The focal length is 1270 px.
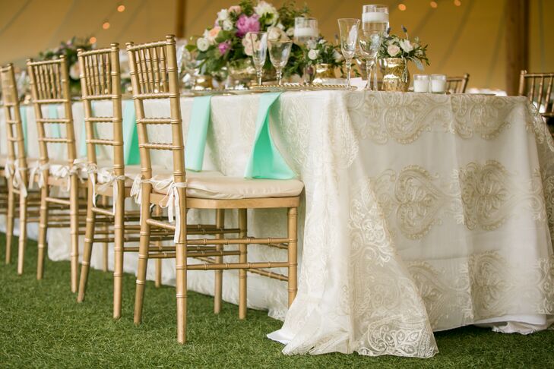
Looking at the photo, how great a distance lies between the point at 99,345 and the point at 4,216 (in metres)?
4.87

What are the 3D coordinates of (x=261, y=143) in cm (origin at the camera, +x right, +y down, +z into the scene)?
(-6, -14, 438)

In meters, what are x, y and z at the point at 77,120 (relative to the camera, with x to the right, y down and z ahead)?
(-1.08, -0.35, 6.89)

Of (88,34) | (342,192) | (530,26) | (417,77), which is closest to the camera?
(342,192)

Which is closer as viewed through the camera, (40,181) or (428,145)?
(428,145)

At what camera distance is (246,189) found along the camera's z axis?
160 inches

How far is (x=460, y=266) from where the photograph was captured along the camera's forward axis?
4.30 m

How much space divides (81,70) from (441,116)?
162cm

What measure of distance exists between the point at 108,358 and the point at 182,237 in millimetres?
466

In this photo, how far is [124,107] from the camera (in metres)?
5.95

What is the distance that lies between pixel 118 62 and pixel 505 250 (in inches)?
61.5

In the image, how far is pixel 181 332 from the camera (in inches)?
163

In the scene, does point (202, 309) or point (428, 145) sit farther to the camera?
point (202, 309)

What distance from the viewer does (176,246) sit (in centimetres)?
411

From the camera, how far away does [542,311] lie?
4357mm

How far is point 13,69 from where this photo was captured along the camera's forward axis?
245 inches

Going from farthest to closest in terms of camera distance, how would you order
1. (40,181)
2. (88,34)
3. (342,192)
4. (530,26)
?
(88,34) → (530,26) → (40,181) → (342,192)

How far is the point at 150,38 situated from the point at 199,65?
8506mm

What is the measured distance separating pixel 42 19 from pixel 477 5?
498 cm

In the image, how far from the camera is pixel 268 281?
4.91 meters

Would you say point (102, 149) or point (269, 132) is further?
point (102, 149)

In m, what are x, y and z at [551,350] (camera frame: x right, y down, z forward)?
(0.88, 0.53, 4.06)

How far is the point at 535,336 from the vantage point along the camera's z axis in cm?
433
